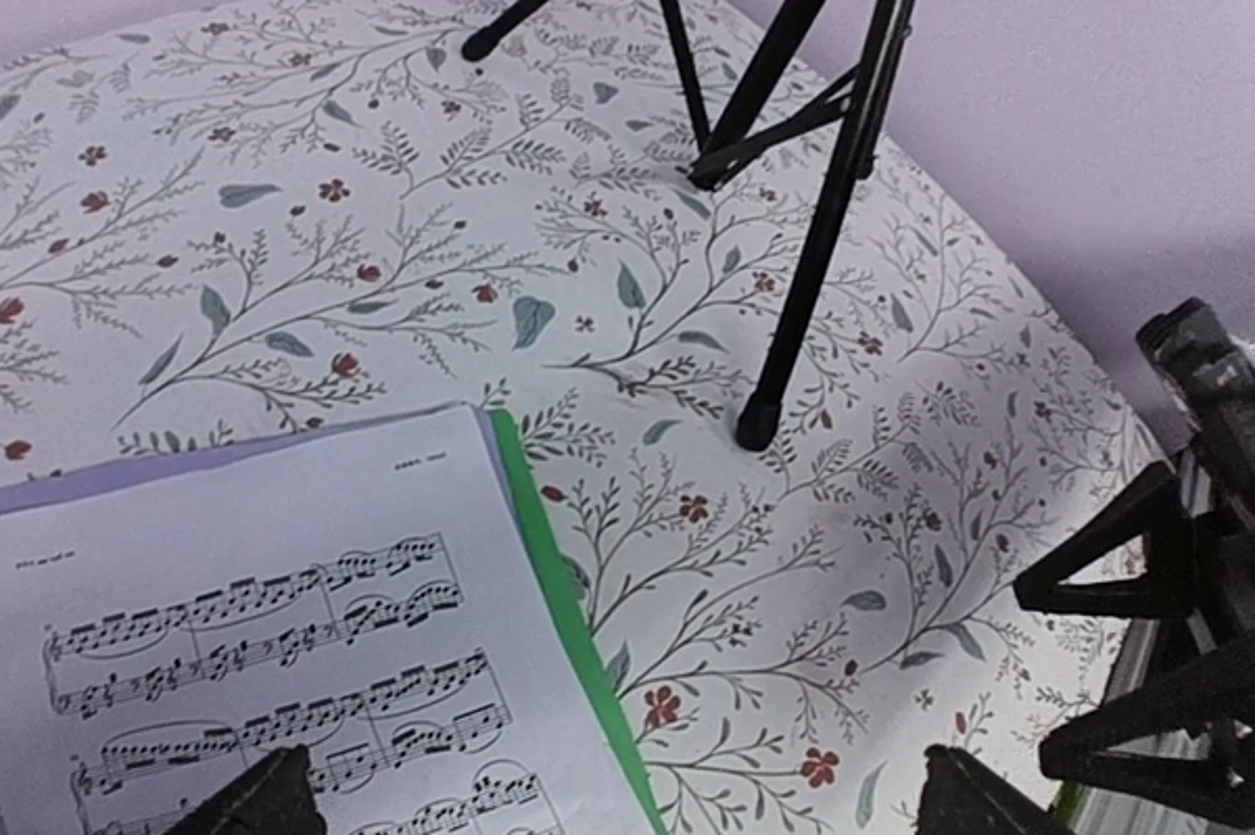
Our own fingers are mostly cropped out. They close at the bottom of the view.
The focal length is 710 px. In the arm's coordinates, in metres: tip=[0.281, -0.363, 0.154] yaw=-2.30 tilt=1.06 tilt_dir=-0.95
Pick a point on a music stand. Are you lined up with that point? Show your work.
Music stand: at (853, 103)
Spot straight below the gripper: (461, 823)
Offset right in the picture ≈ 0.105 m
Offset up in the picture ≈ 0.252 m
Picture right, in the arm's axes = (cos(yaw), sin(yaw)) = (cos(-2.30), sin(-2.30)) = (-0.666, -0.746)
Picture up, in the arm's axes = (-sin(yaw), cos(yaw)) = (0.746, -0.666)
Move = offset right × picture right + offset up × picture up = 0.105 × (-0.666, -0.746) + 0.252 × (0.746, -0.666) = (0.118, -0.246) m
Target = tip + move = (0.281, -0.363) + (0.118, -0.246) = (0.399, -0.609) m
Length of the move = √(0.118² + (-0.246)²) = 0.273 m
Lined up (within 0.02 m)? 0.273 ≥ 0.02, so no
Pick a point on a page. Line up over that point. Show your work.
Page: at (333, 595)
Spot straight below the gripper: (461, 823)
Offset right in the picture ≈ -0.052 m
Offset up in the picture ≈ 0.073 m
Picture right, in the arm's axes = (cos(yaw), sin(yaw)) = (cos(-2.30), sin(-2.30)) = (-0.666, -0.746)
Picture up, in the arm's axes = (-sin(yaw), cos(yaw)) = (0.746, -0.666)
Move = offset right × picture right + offset up × picture up = -0.052 × (-0.666, -0.746) + 0.073 × (0.746, -0.666) = (0.089, -0.010) m
Target = tip + move = (0.281, -0.363) + (0.089, -0.010) = (0.370, -0.373) m
Length of the move = √(0.089² + (-0.010)²) = 0.090 m
Already lined up (within 0.02 m)? 0.090 ≥ 0.02, so no
